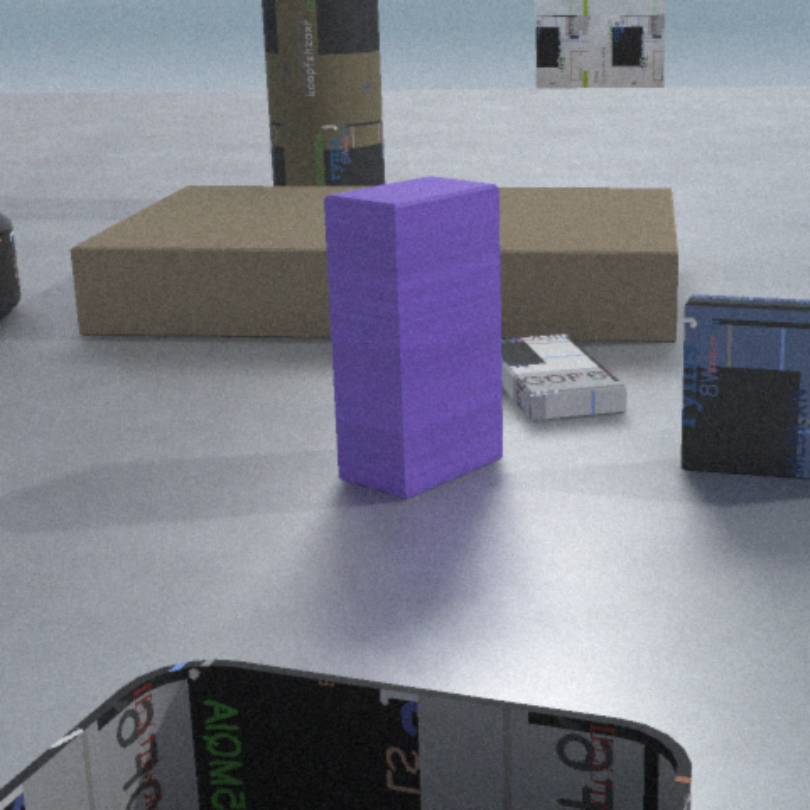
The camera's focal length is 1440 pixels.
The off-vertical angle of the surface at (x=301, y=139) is 0°.
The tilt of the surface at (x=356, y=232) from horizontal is 90°.
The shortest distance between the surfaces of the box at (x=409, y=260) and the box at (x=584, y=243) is 3.9 in.
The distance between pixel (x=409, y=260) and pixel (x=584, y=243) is 6.2 in.
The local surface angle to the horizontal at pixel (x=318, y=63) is 90°.
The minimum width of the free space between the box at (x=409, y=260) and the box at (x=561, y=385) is 1.1 in.
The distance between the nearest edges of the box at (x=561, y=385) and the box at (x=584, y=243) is 0.8 in.
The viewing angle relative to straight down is 72°.
